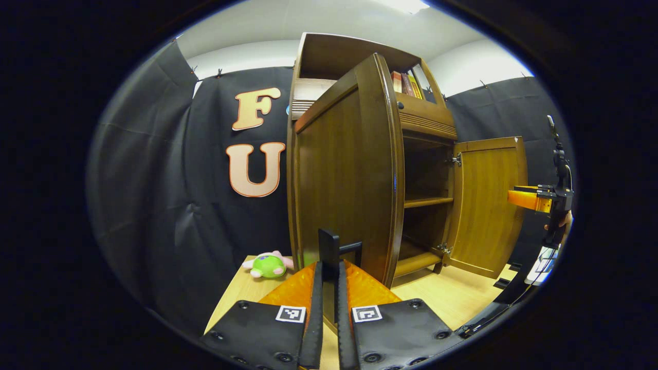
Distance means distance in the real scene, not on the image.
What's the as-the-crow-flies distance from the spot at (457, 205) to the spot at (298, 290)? approx. 0.600 m
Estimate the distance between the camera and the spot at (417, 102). approx. 0.403 m
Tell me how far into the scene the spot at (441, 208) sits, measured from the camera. approx. 0.538 m
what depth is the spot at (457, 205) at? approx. 0.446 m
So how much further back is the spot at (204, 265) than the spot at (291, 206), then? approx. 0.244 m
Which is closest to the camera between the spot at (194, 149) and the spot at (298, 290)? the spot at (298, 290)
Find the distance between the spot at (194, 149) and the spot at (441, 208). approx. 1.213 m
